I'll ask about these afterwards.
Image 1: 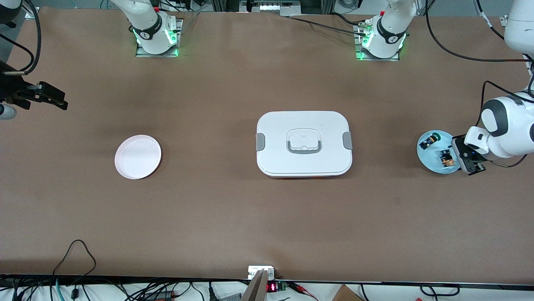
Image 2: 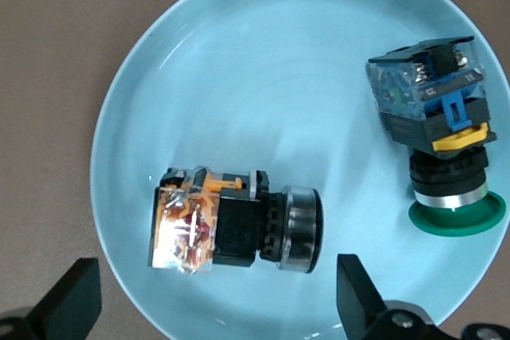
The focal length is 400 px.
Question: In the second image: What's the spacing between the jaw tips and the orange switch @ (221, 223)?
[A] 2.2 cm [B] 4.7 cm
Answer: A

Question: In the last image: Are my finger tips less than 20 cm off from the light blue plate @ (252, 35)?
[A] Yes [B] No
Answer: A

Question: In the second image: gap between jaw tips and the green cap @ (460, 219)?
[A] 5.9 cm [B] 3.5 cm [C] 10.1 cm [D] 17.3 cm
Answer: C

